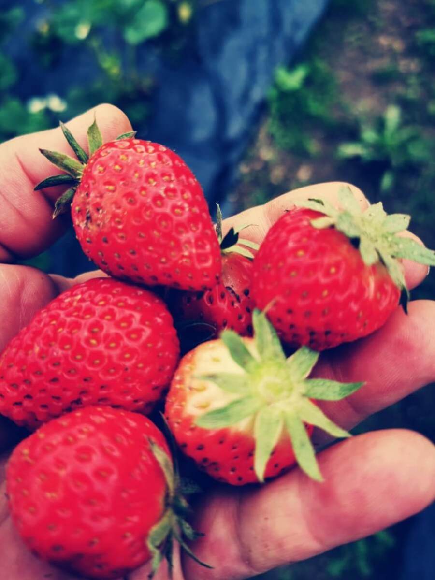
Width of the green leaf at (266, 438) please. I need it in mm. Roughly is fine. Format: JSON
Answer:
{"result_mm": 5}
Give me the direct distance from the green leaf at (266, 438) to the green calyx at (275, 396). I need it in mm. Roughly is fine. Format: JSON
Answer:
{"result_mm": 8}
Length of the green leaf at (266, 438) (longest side), in mm? Roughly is fine. Format: JSON
Answer:
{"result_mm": 14}
What gripper opening do I need for the strawberry at (250, 406), in mm? Roughly is fine. Format: JSON
Answer:
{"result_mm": 33}
What width must the gripper clear to close on the green calyx at (275, 396), in mm? Roughly is fine. Format: JSON
Answer:
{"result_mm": 33}
